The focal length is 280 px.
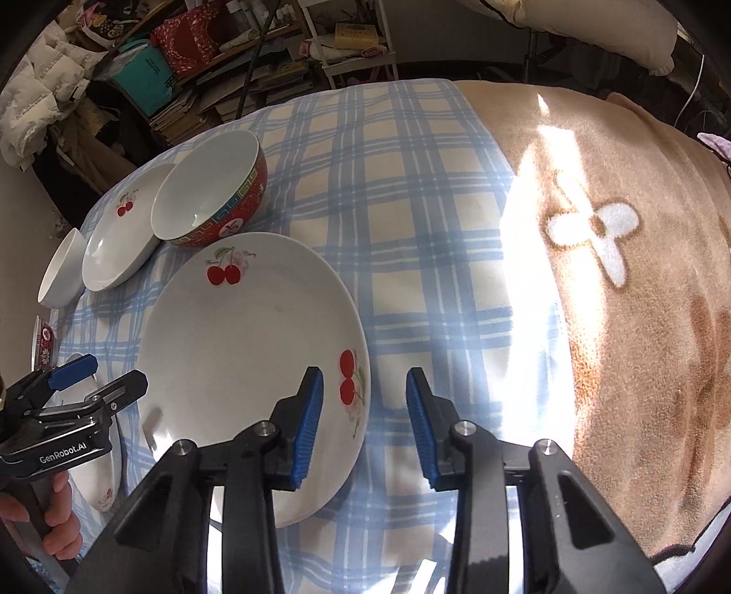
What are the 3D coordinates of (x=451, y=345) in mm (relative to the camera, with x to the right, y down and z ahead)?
(44, 22, 139)

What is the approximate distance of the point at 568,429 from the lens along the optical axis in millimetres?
111

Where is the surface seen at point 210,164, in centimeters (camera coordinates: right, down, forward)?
(-13.7, -12.4, 20.2)

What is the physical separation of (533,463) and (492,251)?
12.2 centimetres

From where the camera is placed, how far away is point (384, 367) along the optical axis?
0.142 m

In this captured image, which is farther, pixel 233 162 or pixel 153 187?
pixel 153 187

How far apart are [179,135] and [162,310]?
1.016m

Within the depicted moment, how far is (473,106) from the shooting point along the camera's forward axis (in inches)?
8.34

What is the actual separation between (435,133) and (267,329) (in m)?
0.199

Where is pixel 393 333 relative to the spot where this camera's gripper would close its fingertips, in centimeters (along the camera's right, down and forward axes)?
(1.4, -2.1, 1.7)

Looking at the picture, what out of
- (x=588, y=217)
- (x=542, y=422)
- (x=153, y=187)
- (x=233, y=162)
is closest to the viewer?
(x=542, y=422)

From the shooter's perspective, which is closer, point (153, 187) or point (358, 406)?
point (358, 406)

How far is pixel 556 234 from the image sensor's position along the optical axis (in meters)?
0.147

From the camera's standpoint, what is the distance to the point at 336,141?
21.8 centimetres

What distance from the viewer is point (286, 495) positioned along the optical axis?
124 mm

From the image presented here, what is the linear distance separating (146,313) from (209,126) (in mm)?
944

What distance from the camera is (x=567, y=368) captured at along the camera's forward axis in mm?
122

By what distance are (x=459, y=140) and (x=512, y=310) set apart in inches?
5.63

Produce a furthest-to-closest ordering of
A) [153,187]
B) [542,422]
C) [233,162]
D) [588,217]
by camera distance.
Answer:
[153,187] → [233,162] → [588,217] → [542,422]

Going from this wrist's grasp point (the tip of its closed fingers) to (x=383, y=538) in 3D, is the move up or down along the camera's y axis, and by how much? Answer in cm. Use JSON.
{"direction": "down", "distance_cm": 8.9}

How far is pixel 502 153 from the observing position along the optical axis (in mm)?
177

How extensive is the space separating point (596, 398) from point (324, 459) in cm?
15.6

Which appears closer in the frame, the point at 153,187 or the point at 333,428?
the point at 333,428

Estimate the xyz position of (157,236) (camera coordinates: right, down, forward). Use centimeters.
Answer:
(-15.4, -5.0, 16.4)

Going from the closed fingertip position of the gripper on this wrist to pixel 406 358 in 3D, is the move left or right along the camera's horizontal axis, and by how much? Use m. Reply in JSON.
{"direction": "right", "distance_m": 0.020}

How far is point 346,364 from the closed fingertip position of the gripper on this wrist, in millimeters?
17

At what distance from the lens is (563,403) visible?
116 millimetres
